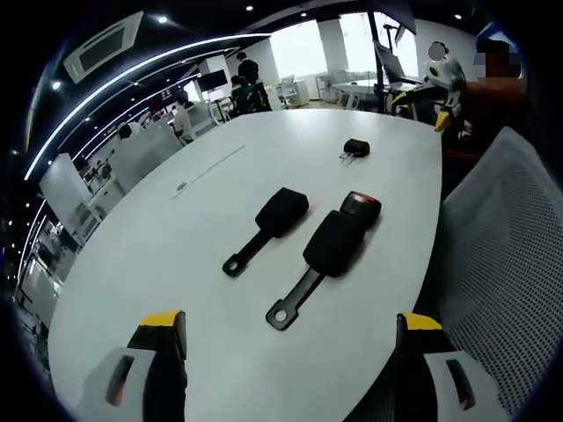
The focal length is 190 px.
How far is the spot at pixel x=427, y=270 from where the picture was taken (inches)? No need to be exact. 8 inches
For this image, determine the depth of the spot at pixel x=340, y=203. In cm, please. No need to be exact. 29 centimetres
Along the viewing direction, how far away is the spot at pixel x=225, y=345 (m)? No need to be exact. 0.17 metres
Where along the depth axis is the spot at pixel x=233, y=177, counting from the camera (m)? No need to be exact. 0.43 metres
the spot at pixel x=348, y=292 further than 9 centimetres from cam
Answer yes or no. yes
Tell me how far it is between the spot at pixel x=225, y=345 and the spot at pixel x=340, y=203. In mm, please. 260 millimetres
